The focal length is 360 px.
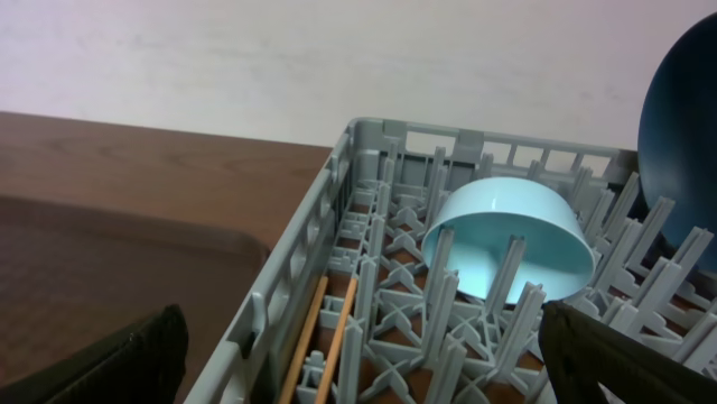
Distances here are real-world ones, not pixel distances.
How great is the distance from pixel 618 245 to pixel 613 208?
121 millimetres

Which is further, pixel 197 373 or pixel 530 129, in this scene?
pixel 530 129

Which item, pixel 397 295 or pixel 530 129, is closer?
pixel 397 295

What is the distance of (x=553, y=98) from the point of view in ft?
1.733

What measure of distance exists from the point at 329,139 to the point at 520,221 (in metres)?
0.361

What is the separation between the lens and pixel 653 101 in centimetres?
38.4

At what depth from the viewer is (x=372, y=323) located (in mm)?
288

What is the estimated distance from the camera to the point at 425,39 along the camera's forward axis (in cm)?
51.3

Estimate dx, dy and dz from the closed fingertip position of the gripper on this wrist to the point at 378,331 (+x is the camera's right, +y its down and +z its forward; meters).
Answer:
(0.018, 0.068, 0.190)

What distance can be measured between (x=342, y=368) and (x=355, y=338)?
0.026 meters

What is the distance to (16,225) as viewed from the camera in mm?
381

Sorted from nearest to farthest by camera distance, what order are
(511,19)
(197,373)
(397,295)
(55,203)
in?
(197,373), (397,295), (55,203), (511,19)

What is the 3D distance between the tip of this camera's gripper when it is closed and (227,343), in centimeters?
9.6

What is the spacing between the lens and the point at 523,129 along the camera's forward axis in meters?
0.554

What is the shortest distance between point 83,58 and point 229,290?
52.6 centimetres

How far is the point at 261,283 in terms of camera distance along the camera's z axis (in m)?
0.202

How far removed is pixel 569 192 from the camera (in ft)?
1.482

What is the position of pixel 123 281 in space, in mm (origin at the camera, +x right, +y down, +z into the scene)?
(-209, 73, 326)

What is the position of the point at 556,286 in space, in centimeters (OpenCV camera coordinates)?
(16.4, 7.1, 29.4)

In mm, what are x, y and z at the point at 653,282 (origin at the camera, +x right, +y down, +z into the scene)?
(225, 62, 271)

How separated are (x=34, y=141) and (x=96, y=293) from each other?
401mm

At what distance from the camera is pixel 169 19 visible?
544mm

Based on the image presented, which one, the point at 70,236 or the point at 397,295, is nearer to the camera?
the point at 397,295

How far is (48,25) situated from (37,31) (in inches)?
1.06

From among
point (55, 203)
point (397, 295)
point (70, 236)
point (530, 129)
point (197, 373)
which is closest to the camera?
point (197, 373)

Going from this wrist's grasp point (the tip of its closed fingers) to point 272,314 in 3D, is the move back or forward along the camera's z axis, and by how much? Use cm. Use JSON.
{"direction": "forward", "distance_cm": 11.6}

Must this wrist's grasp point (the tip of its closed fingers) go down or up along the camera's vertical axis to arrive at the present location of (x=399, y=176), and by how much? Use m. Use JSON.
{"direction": "up", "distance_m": 0.065}
